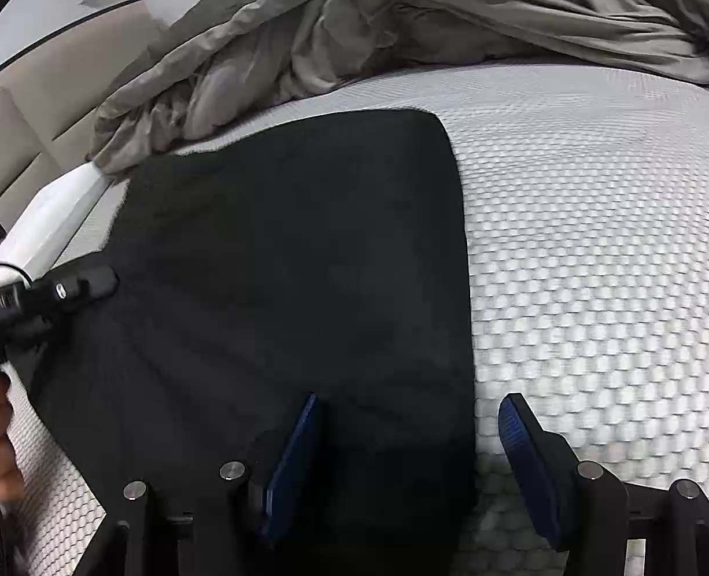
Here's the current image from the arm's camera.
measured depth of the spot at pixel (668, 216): 14.7 centimeters.
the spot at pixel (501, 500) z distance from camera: 9.6 centimeters.
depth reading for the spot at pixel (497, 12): 37.1 centimeters.
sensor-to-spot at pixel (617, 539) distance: 3.9 centimeters.
